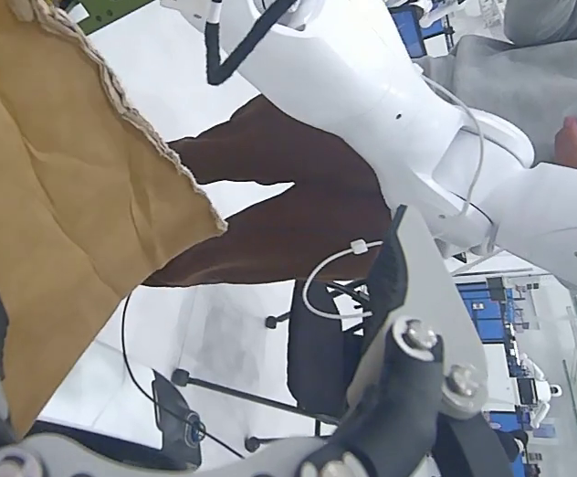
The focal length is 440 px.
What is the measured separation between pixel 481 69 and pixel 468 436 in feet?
2.24

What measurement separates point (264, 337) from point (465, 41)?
1543 millimetres

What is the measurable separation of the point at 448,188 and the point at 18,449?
1.433ft

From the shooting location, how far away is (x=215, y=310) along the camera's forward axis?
1.71 metres

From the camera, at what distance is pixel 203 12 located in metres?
0.20

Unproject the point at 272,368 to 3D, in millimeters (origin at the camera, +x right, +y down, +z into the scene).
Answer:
(-75, 572, 2033)

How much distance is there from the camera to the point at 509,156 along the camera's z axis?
1.451 ft

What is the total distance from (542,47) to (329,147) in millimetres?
316

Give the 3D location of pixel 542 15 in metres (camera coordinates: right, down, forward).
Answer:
(0.345, -0.302, 0.641)

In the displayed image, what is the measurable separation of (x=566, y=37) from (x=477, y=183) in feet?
1.30

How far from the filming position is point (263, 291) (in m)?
2.06

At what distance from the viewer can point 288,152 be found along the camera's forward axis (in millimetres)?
744

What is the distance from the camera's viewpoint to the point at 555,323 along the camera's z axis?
15.795ft

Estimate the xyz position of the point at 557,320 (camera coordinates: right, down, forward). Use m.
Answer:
(2.495, 0.752, 4.823)

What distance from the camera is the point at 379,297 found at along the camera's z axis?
0.363ft

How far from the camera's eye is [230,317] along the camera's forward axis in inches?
70.49

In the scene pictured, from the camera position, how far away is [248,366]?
186.0cm
